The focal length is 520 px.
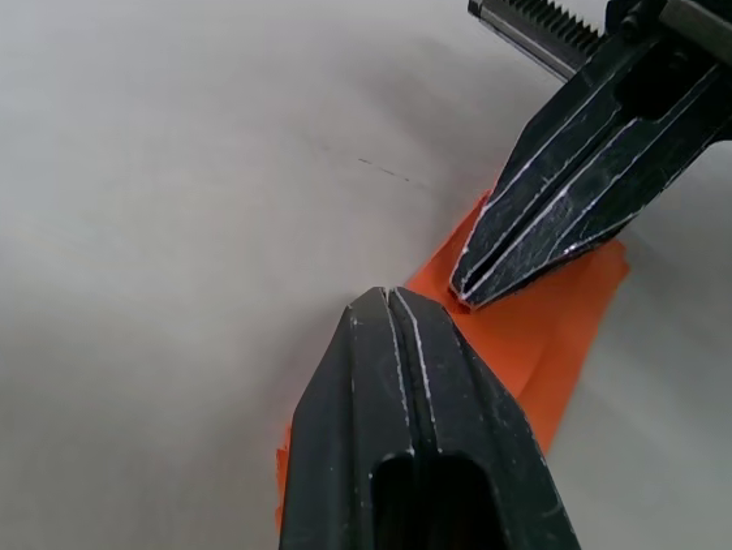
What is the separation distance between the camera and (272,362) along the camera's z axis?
9.6 centimetres

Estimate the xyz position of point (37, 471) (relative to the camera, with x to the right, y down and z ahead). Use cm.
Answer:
(-5.1, 3.1, 7.8)

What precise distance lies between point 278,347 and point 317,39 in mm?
96

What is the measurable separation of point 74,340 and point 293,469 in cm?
5.3

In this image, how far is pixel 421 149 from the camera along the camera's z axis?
135mm

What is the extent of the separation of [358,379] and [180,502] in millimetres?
38

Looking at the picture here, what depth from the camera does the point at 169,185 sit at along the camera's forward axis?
11.1 centimetres

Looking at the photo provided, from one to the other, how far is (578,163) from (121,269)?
9.2cm

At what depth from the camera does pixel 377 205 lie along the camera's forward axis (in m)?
0.122

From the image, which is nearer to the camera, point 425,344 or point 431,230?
point 425,344

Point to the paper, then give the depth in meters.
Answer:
(543,331), 0.111 meters

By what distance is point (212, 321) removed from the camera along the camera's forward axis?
9.7 cm

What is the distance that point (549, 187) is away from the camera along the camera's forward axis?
0.332 ft

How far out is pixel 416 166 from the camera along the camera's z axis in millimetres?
131

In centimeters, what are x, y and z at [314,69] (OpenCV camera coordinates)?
(-1.4, -5.7, 14.1)

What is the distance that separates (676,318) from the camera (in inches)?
4.75

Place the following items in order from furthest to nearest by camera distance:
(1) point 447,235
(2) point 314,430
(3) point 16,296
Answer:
(1) point 447,235 → (3) point 16,296 → (2) point 314,430

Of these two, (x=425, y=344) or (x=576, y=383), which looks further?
(x=576, y=383)
